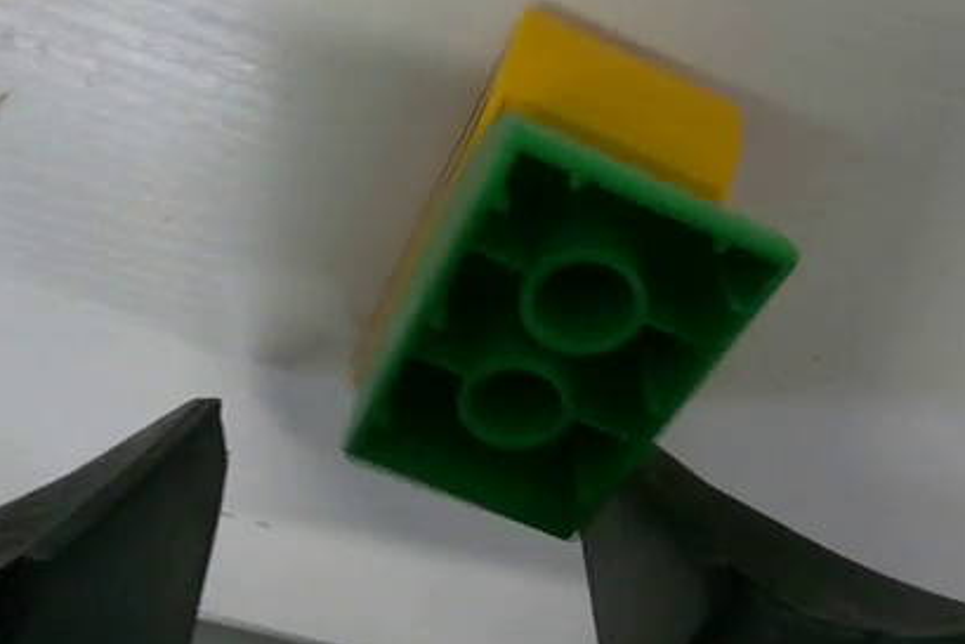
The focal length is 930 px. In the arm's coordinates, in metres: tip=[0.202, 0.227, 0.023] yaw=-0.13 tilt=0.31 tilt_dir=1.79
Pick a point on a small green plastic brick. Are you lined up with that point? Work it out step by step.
Small green plastic brick: at (581, 291)
Going straight down, the gripper lands at: (405, 379)
Gap right in the image ≈ 0.025 m
Gap up in the image ≈ 0.045 m
Image right, in the arm's axes = (cos(yaw), sin(yaw)) = (cos(-0.13), sin(-0.13)) = (0.992, -0.130)
Image up, in the arm's axes = (-sin(yaw), cos(yaw)) = (0.130, 0.992)
Move = gap right × image right + gap up × image up = 0.025 × (0.992, -0.130) + 0.045 × (0.130, 0.992) = (0.031, 0.041) m
Goal = tip + move = (0.202, 0.227) + (0.031, 0.041) = (0.233, 0.268) m
Distance to move = √(0.031² + 0.041²) = 0.051 m
Lined up (within 0.02 m)? 0.051 ≥ 0.02, so no
